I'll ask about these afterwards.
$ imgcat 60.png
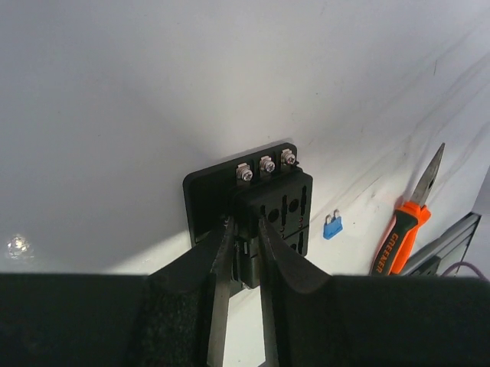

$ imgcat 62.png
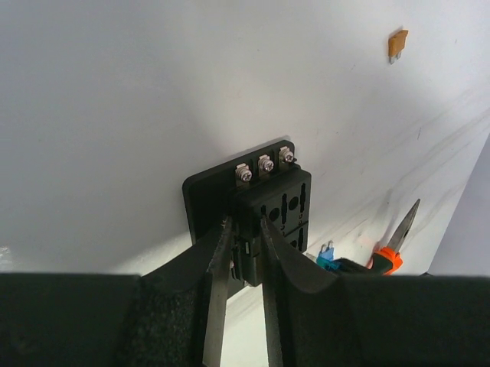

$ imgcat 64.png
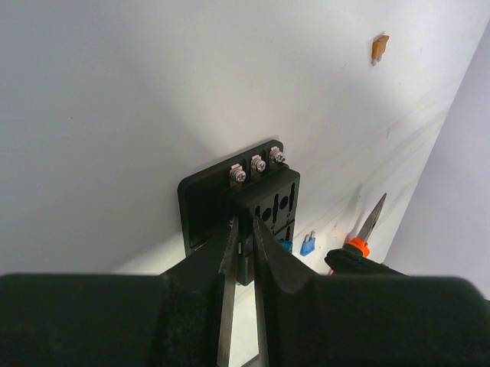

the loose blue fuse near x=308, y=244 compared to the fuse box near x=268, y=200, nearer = the fuse box
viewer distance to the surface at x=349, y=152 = 10.5 inches
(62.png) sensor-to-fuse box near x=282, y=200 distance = 6.1 inches
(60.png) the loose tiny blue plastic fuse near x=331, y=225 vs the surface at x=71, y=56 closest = the surface at x=71, y=56
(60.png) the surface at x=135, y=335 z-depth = 1.3 inches
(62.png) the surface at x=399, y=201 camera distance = 13.5 inches
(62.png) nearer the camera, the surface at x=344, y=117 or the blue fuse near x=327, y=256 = the surface at x=344, y=117
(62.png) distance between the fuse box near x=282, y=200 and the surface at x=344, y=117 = 3.4 inches
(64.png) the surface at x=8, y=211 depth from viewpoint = 3.3 inches
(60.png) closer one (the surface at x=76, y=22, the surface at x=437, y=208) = the surface at x=76, y=22
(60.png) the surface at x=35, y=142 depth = 3.8 inches
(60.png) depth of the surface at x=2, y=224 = 3.9 inches
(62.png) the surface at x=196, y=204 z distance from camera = 5.4 inches
